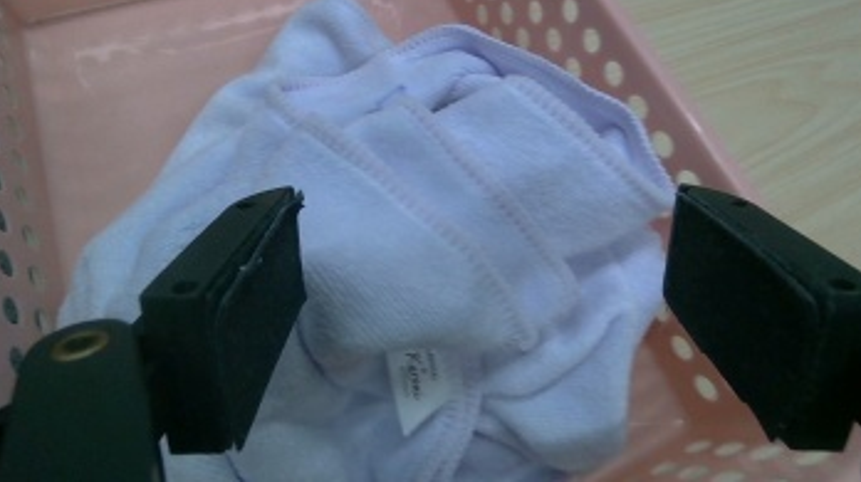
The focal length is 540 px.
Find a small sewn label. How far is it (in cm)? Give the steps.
Pixel: (416, 381)
Opposite edges: (395, 393), (458, 381)
Size in the image = sqrt((458 - 395)^2 + (393 - 381)^2) = 64 px
Real size: about 1.8 cm
Distance from the camera = focal length * real size / size in the image = 540 * 1.8 / 64 = 15.2 cm
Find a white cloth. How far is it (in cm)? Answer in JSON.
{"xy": [429, 211], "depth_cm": 13.6}
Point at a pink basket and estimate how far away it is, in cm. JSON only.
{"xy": [45, 100], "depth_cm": 22.2}
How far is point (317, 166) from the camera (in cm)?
14.2
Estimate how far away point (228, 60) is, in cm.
24.5
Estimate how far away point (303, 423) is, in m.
0.152
